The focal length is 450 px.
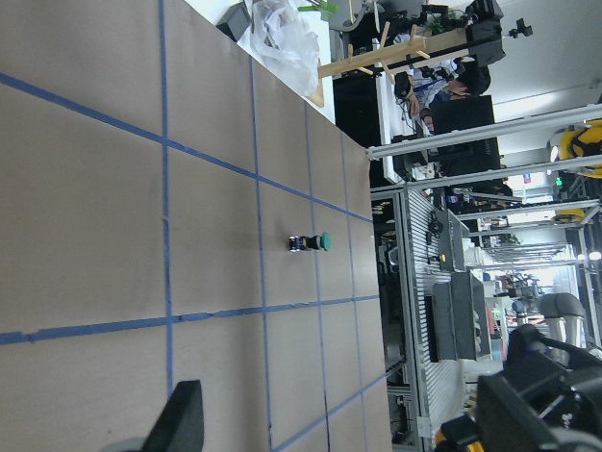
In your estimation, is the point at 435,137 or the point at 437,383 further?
the point at 437,383

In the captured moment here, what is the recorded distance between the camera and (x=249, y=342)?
0.74 meters

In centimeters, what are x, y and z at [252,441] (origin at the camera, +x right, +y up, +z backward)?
(-7.8, -34.9, -72.0)

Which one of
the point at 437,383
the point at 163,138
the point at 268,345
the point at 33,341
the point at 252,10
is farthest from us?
the point at 437,383

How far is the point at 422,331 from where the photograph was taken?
198.4 cm

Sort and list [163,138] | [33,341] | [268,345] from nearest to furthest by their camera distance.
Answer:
[33,341] → [163,138] → [268,345]

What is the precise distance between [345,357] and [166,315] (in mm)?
650

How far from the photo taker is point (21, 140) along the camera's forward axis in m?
0.43

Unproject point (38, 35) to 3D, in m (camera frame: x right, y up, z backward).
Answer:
(-0.271, 0.198, -0.460)

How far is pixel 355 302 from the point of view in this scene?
1.23 metres

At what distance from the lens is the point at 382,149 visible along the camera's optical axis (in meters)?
1.46

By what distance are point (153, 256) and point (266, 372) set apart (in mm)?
331

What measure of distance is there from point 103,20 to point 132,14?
5.5 cm

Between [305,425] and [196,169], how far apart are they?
0.56 meters

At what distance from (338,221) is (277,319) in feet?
1.38

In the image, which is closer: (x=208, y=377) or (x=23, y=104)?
(x=23, y=104)

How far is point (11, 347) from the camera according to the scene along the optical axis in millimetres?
402

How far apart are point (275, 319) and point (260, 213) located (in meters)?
0.20

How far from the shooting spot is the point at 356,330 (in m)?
1.22

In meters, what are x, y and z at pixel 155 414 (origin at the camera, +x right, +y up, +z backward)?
(-0.177, -0.229, -0.543)

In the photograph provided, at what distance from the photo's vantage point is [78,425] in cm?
45.1

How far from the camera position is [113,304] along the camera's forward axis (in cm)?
50.7

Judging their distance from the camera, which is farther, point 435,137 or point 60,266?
point 435,137
